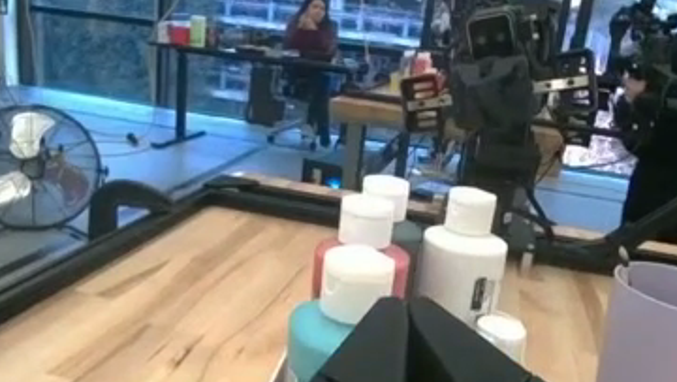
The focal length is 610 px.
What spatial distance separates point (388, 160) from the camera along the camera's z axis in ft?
9.926

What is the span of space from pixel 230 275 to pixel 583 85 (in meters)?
0.384

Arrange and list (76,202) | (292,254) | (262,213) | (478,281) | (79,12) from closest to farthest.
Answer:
1. (478,281)
2. (292,254)
3. (262,213)
4. (76,202)
5. (79,12)

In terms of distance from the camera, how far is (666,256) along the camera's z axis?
2.412ft

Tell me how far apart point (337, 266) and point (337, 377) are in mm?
159

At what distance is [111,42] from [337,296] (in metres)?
5.220

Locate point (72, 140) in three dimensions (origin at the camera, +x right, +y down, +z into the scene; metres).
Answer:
(-1.261, -0.239, 2.934)

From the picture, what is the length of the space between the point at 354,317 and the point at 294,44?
437.3 centimetres

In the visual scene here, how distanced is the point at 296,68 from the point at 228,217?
3788mm

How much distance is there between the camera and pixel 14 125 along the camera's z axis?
282.7 centimetres

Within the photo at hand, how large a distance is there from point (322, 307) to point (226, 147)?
4458 millimetres

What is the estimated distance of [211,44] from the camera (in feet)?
15.152

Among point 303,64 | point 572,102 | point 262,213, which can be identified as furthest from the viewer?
point 303,64

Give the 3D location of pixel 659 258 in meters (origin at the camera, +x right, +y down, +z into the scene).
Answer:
(0.395, 0.083, 0.731)

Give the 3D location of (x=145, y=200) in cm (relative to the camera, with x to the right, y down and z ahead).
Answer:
(-22.5, 1.2, 72.0)

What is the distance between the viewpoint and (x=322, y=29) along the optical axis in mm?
4394

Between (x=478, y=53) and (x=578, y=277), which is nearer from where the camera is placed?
(x=478, y=53)

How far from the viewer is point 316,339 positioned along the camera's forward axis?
22.5cm

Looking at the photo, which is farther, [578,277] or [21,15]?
[21,15]

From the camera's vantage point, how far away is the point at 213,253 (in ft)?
2.174

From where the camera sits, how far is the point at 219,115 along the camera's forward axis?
484.9cm

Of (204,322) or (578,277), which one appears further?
(578,277)

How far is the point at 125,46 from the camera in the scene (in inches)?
194.98
